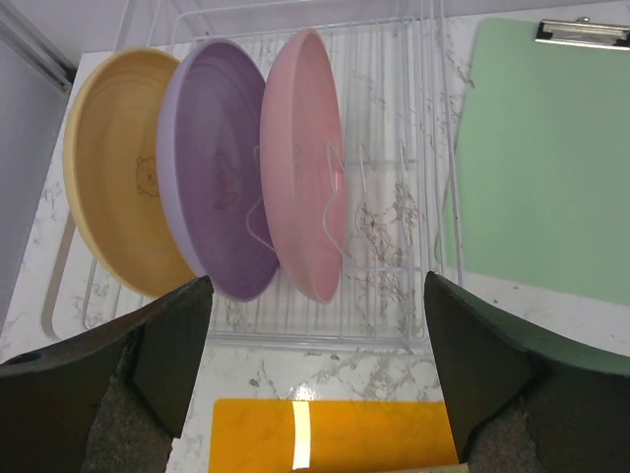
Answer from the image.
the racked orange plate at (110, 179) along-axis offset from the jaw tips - 0.134 m
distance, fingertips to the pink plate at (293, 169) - 0.080 m
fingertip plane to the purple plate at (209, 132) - 0.163 m
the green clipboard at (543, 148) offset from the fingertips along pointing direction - 0.236 m
